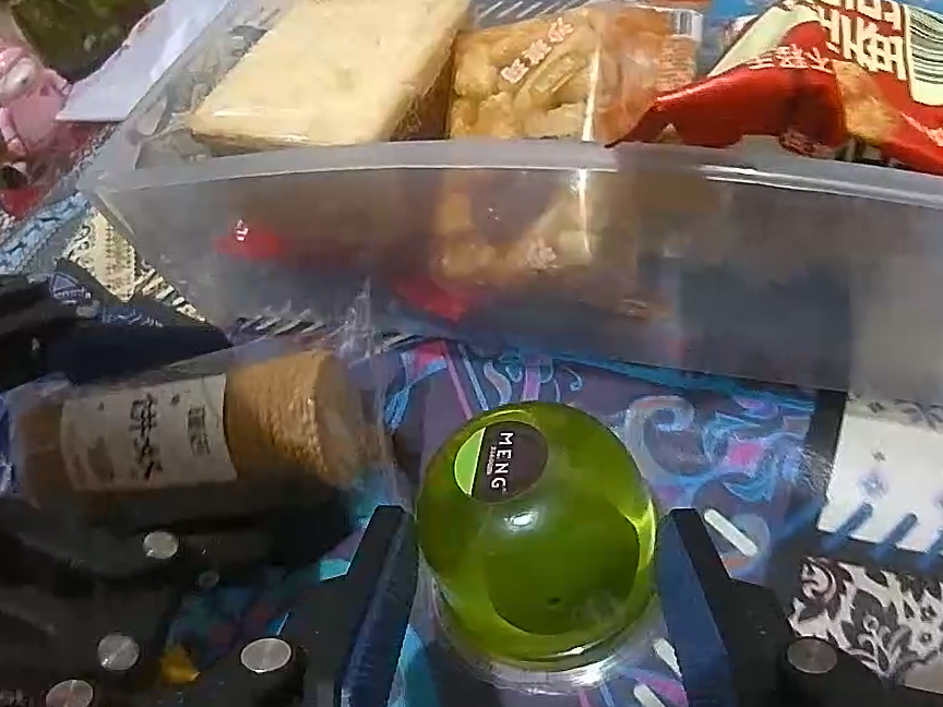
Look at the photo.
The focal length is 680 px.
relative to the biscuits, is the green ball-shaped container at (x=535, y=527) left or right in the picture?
right
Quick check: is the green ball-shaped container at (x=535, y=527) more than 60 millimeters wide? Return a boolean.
false
